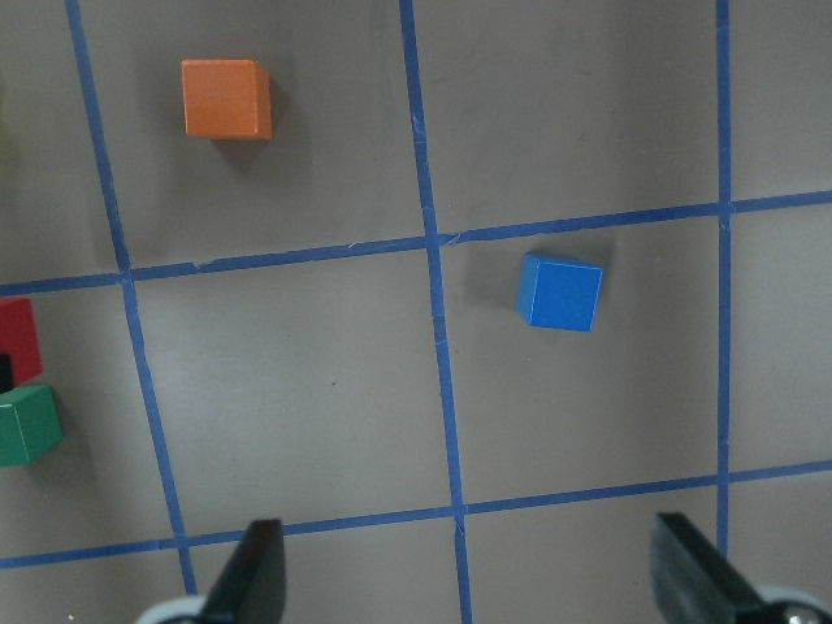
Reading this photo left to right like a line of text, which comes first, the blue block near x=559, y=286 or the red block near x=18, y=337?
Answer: the red block
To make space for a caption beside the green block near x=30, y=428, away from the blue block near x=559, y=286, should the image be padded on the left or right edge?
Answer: left
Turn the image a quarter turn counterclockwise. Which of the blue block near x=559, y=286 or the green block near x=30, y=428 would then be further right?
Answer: the green block
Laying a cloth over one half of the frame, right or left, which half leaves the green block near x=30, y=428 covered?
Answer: left
